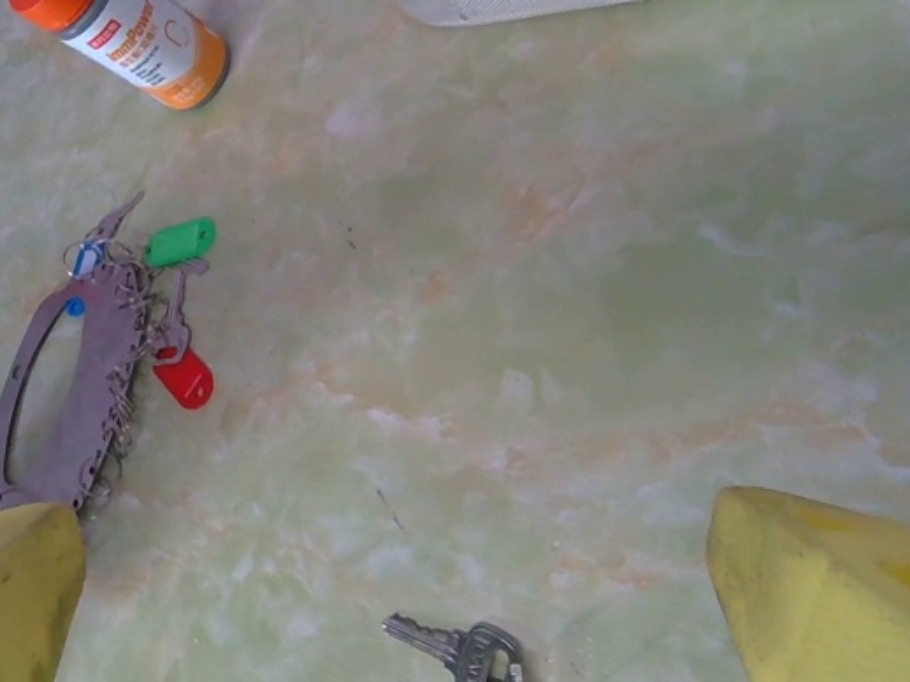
To reach the green tag at pixel (180, 245), the hand has to go left.
The red tag at pixel (187, 378) sits 27.4 centimeters from the gripper's fingertips.
To be level with the green tag at pixel (180, 245), the gripper must still advance 27.4 centimeters.
